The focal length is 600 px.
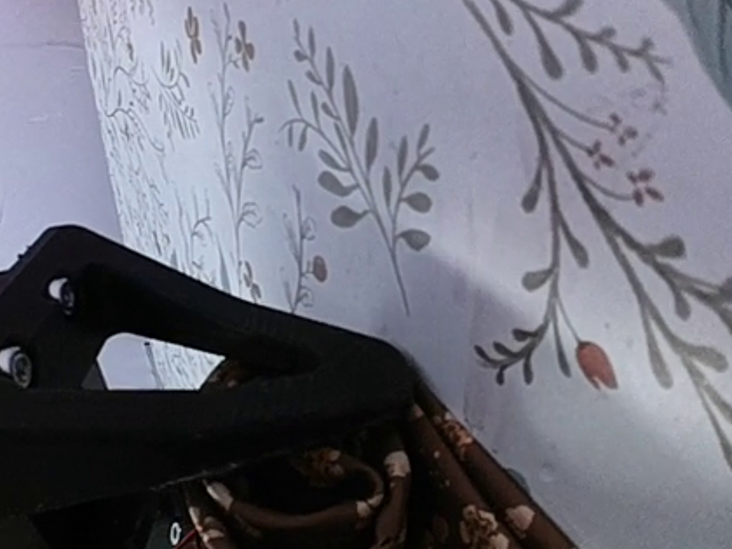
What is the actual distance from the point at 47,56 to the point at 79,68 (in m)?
0.036

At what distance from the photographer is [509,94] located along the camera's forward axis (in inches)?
2.55

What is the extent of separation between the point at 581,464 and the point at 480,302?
2.6 centimetres

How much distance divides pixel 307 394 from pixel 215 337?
0.025 m

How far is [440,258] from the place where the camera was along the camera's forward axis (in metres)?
0.087

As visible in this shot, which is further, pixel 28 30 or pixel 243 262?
pixel 28 30

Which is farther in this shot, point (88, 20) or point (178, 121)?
point (88, 20)

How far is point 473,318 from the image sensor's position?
8.3cm

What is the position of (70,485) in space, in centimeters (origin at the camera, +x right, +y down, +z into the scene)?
(-4.3, 3.1, 7.6)

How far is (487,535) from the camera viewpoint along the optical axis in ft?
0.278

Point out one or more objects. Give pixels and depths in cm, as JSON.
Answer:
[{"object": "loose roll", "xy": [300, 548], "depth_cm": 9.3}]

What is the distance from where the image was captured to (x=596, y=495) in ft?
0.222

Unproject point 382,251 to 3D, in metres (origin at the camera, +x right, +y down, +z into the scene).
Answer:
(0.003, -0.004, 0.102)

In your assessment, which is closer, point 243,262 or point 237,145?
point 237,145

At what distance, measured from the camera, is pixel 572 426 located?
0.069 m

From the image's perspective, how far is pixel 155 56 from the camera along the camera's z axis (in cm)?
22.1

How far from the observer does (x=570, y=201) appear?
61 millimetres

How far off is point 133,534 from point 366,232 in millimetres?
88
